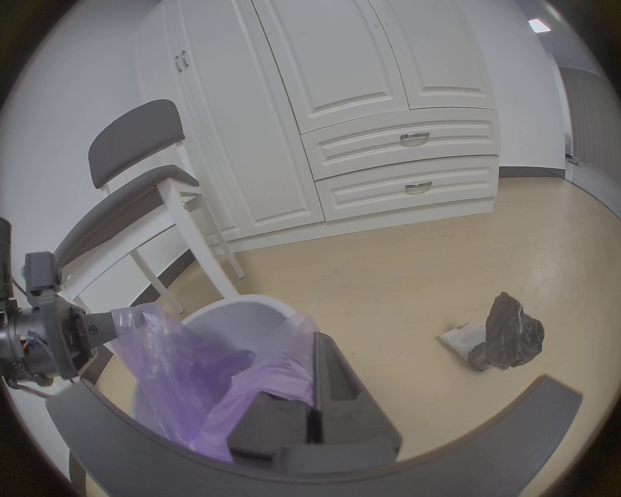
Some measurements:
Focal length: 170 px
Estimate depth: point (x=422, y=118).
Approx. 41.8cm.
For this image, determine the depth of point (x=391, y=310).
Approx. 36.9cm.
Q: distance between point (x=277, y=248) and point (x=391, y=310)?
Approx. 61.5cm.
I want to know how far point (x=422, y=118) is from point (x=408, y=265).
Approx. 50.5cm.
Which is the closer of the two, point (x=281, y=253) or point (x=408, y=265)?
Point (x=408, y=265).
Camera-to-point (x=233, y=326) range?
Approx. 20.7cm.
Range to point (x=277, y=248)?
Approx. 83.9cm.
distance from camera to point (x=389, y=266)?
Approx. 49.9cm.
